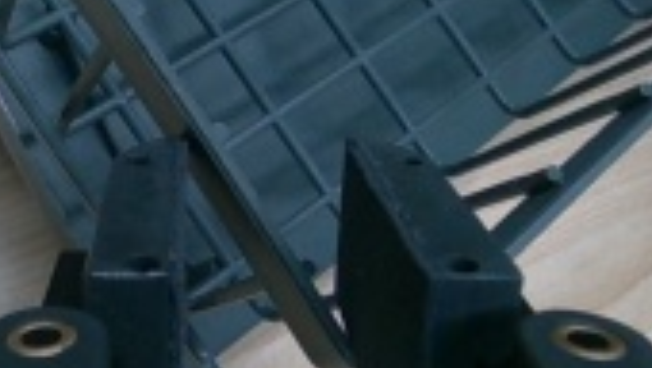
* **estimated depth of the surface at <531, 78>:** 240 mm.
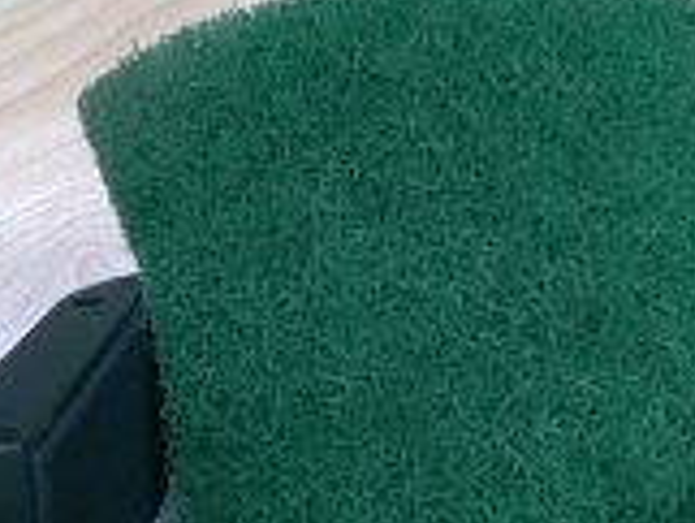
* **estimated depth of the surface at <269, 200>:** 75 mm.
